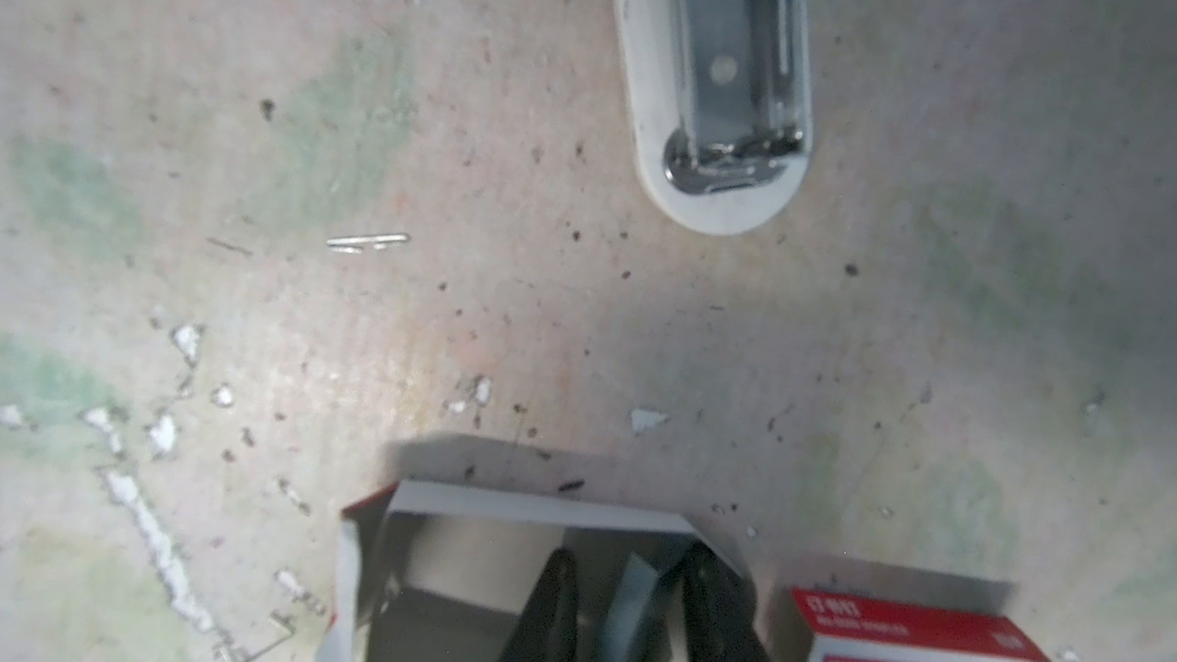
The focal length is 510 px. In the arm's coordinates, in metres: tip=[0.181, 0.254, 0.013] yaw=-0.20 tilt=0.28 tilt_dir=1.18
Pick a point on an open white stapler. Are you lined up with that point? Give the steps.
Open white stapler: pixel (718, 44)
Where the gripper would land: (617, 573)
Gap right in the image: about 0.014 m
Gap up in the image: about 0.083 m
Image right, in the arm's axes = (cos(yaw), sin(yaw)) = (cos(-0.20), sin(-0.20)) = (0.980, -0.199)
Image up, in the arm's axes = (-sin(yaw), cos(yaw)) = (0.199, 0.980)
Move = gap right * image right + gap up * image up = 0.014 * (0.980, -0.199) + 0.083 * (0.199, 0.980) = (0.030, 0.079) m
Target = tip + move = (0.181, 0.254) + (0.030, 0.079) = (0.211, 0.333) m
Distance to move = sqrt(0.030^2 + 0.079^2) = 0.085 m
Lined up (within 0.02 m)? 0.085 >= 0.02, so no
